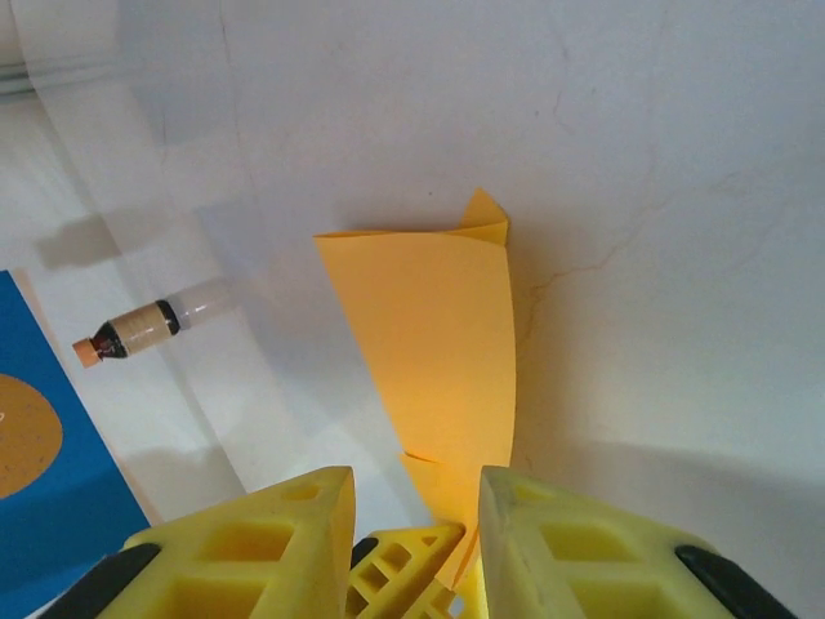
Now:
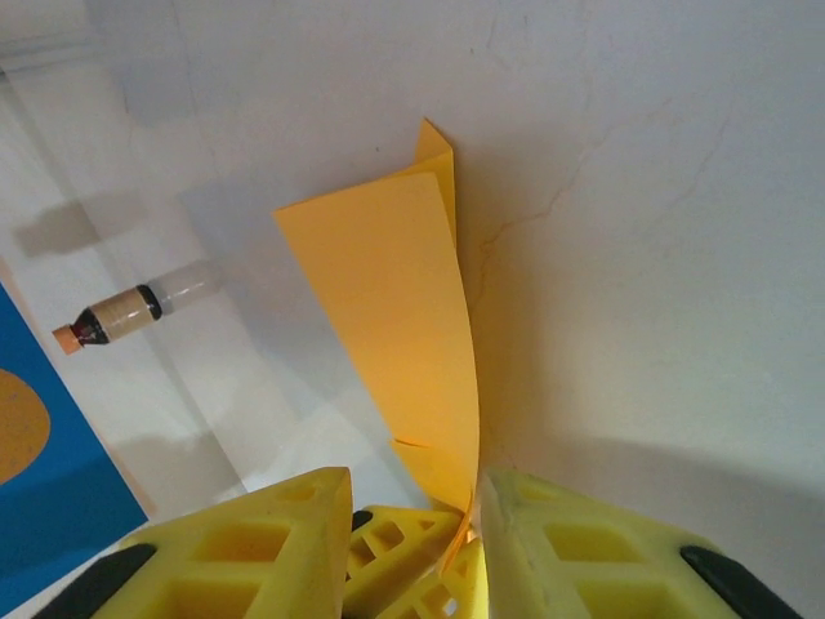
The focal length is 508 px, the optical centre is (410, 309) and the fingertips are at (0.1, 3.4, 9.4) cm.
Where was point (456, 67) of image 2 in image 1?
[520, 127]
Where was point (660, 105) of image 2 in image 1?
[724, 177]
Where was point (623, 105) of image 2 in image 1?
[686, 174]
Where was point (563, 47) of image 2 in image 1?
[630, 118]
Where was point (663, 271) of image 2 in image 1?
[714, 322]
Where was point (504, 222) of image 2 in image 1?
[557, 272]
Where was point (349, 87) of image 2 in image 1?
[405, 132]
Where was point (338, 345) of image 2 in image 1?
[360, 367]
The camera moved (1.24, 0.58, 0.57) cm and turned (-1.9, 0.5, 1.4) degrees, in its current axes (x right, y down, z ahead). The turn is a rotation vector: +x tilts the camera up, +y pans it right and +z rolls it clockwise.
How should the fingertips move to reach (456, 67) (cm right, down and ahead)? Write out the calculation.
Match in image 1: (520, 127)
Lens distortion: small
With the camera's turn undone = (520, 127) rotated by (1.9, -0.5, -1.4) degrees = (512, 105)
Disparity in x = 512 - 456 = 56 px
Pixels from centre = 512 - 410 = 102 px
Depth = (focal length · move right - pixels from centre · move ahead) / disparity = (508 · 1.24 - 102 · 0.57) / 56 = (629.92 - 58.14) / 56 = 571.78 / 56 = 10.2 cm
Right of the camera = (x - centre x) · depth / focal length = (456 - 410) · 10.2 / 508 = 0.9 cm
Down from the camera = (y - centre y) · depth / focal length = (67 - 309) · 10.2 / 508 = -4.9 cm
From the fingertips = (right, down, depth) - fingertips = (0.9, -4.9, 10.2) - (0.1, 3.4, 9.4) = (0.8, -8.3, 0.8) cm
Would the fingertips close on that exact spot? no
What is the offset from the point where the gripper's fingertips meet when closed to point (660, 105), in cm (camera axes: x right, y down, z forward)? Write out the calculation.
Match in image 1: (724, 177)
Lens distortion: small
With the camera's turn undone = (724, 177) rotated by (1.9, -0.5, -1.4) degrees = (717, 152)
Disparity in x = 717 - 660 = 57 px
Pixels from centre = 717 - 410 = 307 px
Depth = (focal length · move right - pixels from centre · move ahead) / disparity = (508 · 1.24 - 307 · 0.57) / 57 = (629.92 - 174.99) / 57 = 454.93 / 57 = 8.0 cm
Right of the camera = (x - centre x) · depth / focal length = (660 - 410) · 8.0 / 508 = 3.9 cm
Down from the camera = (y - centre y) · depth / focal length = (105 - 309) · 8.0 / 508 = -3.2 cm
From the fingertips = (right, down, depth) - fingertips = (3.9, -3.2, 8.0) - (0.1, 3.4, 9.4) = (3.8, -6.6, -1.4) cm
Would the fingertips close on that exact spot? no
